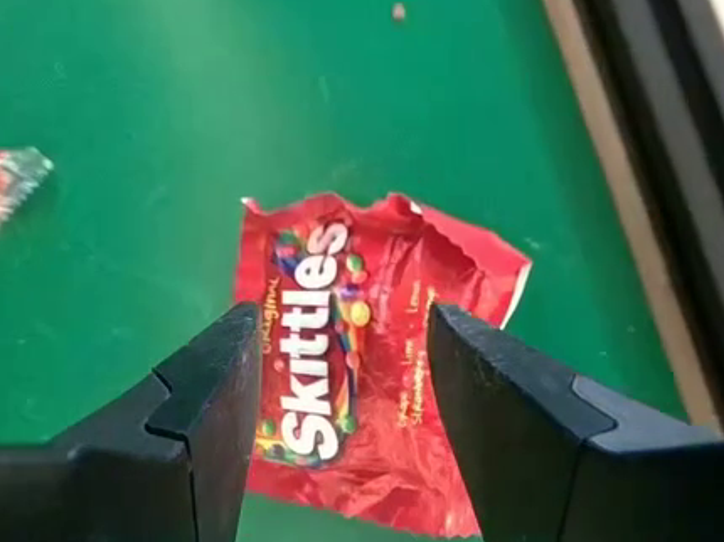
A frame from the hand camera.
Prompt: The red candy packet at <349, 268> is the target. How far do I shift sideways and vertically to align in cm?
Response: Go 0.0 cm to the left and 0.3 cm up.

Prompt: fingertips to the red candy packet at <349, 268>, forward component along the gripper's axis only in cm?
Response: 2.6 cm or so.

